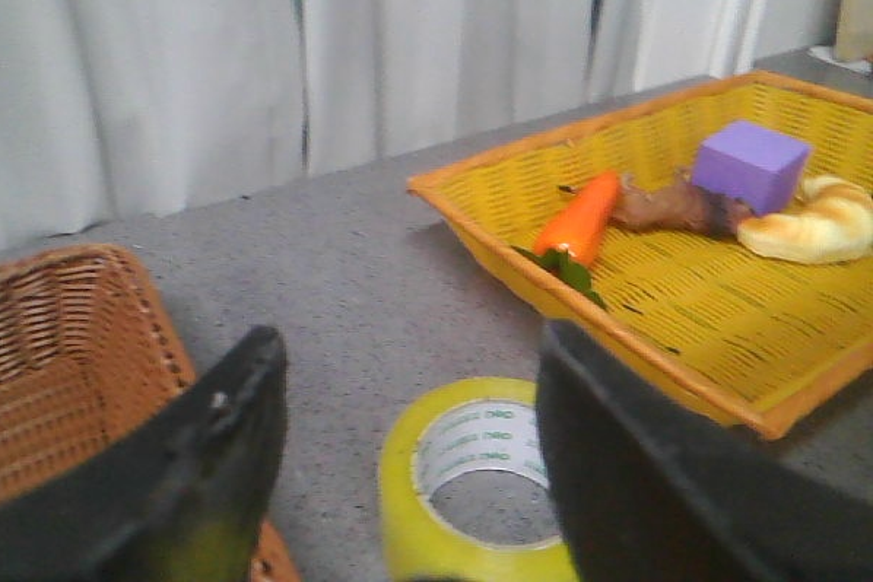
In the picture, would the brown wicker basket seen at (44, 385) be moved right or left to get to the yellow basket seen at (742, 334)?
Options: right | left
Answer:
right
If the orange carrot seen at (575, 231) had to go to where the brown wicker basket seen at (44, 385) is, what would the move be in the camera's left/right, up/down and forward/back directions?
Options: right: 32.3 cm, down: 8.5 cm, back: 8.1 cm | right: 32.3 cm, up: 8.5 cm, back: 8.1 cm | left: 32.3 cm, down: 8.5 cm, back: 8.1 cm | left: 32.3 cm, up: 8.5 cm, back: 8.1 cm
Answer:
left: 32.3 cm, down: 8.5 cm, back: 8.1 cm
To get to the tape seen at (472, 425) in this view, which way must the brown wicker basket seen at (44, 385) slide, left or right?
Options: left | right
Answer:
right
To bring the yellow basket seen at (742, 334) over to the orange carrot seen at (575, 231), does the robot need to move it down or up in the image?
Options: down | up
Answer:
up
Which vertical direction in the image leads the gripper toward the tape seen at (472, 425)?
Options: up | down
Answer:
down
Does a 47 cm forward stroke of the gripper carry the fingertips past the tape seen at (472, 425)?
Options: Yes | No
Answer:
Yes
